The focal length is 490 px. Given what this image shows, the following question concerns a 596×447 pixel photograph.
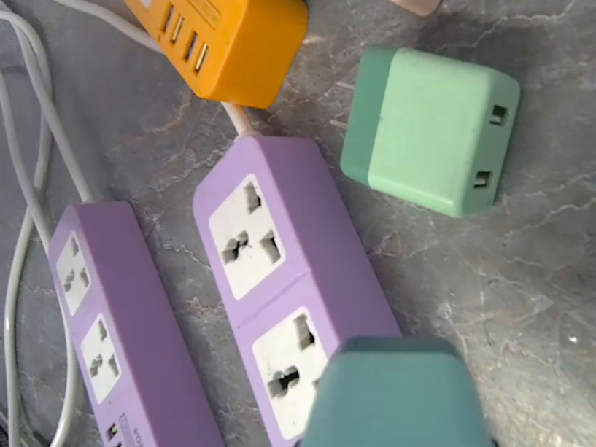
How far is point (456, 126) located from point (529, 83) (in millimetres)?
31

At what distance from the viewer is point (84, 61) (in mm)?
356

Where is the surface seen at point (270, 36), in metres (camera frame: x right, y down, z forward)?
(-0.010, -0.070, 0.196)

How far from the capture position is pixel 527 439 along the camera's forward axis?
0.145 meters

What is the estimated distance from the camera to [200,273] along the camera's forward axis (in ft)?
0.883

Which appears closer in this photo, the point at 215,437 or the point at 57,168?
the point at 215,437

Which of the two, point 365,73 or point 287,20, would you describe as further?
point 287,20

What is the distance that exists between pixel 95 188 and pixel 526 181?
293 millimetres

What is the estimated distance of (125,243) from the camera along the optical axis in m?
0.300

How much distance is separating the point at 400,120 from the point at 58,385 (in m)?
0.368

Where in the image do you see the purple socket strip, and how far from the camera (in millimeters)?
(274, 250), 183 millimeters

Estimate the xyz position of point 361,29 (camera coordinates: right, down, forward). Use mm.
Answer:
(25, -69, 182)

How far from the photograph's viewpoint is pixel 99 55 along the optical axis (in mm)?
340

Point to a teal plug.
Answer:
(395, 432)

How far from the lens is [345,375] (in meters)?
0.080

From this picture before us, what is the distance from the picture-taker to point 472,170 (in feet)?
0.422

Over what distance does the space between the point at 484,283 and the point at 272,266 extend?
74 mm

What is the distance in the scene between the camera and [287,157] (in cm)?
18.8

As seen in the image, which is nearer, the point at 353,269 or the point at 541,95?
the point at 541,95
